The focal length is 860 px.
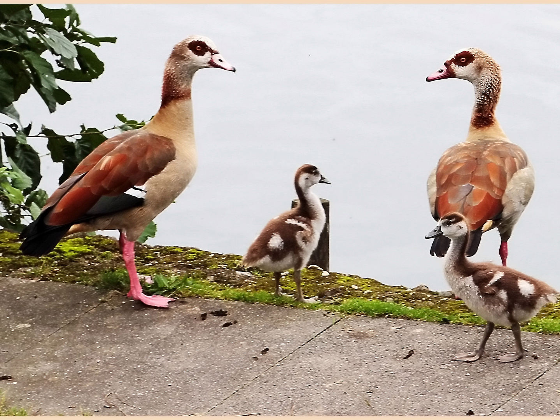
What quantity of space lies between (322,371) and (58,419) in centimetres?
164

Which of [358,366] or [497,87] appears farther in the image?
[497,87]

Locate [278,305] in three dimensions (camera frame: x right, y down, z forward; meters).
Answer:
(-0.01, 0.75, 6.70)

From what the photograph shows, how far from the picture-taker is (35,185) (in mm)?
8010

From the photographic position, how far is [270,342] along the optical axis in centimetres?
601

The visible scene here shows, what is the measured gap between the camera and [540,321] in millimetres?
6249

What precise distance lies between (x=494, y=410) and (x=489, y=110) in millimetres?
3245

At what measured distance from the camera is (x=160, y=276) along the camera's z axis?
23.1 feet

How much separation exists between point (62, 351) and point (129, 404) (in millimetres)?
980

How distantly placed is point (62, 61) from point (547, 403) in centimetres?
490

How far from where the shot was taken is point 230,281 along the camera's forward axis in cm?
782

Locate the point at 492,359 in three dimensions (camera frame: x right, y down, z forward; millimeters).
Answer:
(1395, 984, 5595)

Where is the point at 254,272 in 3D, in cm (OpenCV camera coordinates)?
(-24, 59, 806)

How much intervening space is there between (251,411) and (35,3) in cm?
428

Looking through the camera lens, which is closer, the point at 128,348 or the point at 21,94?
the point at 128,348

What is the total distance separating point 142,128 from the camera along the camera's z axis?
6910 millimetres

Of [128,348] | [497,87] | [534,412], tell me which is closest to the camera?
[534,412]

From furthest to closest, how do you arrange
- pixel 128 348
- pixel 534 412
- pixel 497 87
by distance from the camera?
pixel 497 87 → pixel 128 348 → pixel 534 412

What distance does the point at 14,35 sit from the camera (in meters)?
7.43

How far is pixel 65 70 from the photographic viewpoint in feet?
26.4

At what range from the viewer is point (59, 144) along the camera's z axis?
8.10 m

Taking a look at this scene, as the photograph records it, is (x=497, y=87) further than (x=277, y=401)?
Yes

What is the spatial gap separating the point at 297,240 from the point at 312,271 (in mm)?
1732
